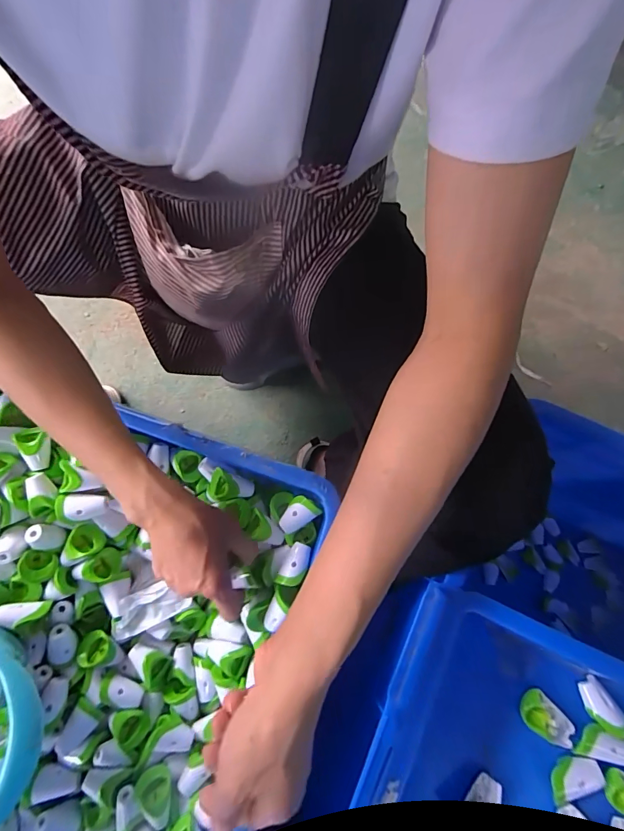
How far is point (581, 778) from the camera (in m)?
0.320
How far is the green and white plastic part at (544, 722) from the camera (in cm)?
33.6
